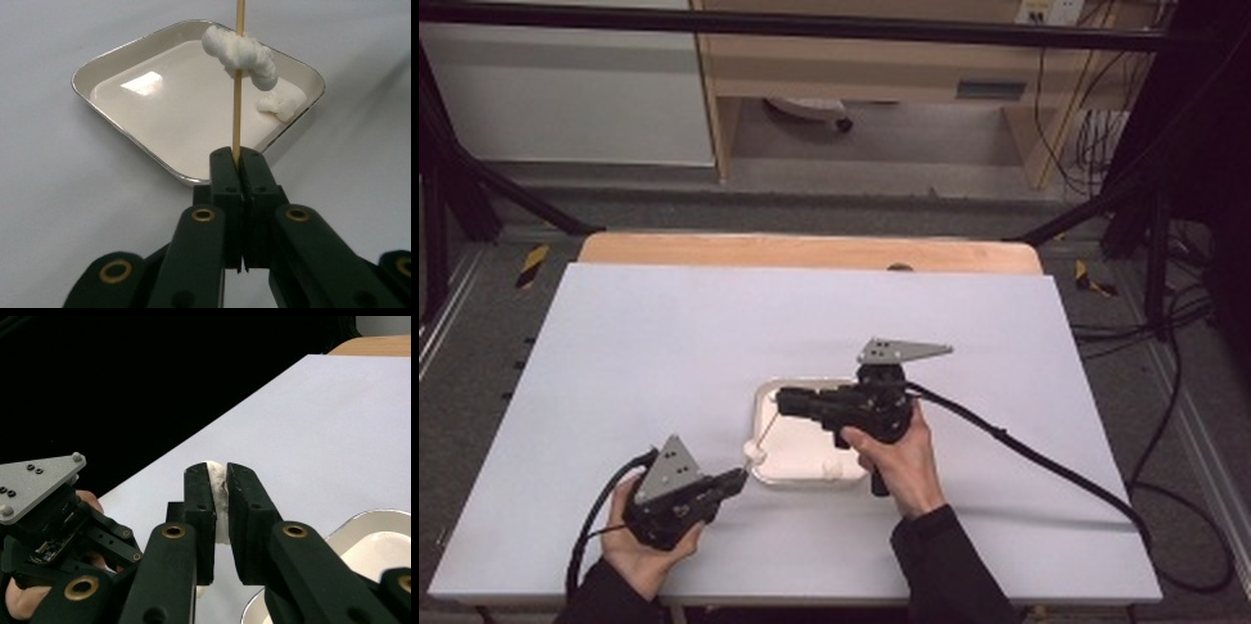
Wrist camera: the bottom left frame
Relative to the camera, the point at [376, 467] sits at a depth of 271 mm.
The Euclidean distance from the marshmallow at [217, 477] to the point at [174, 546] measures 62 mm.
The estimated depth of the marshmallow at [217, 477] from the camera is 119 mm.
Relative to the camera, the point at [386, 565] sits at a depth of 200 mm.
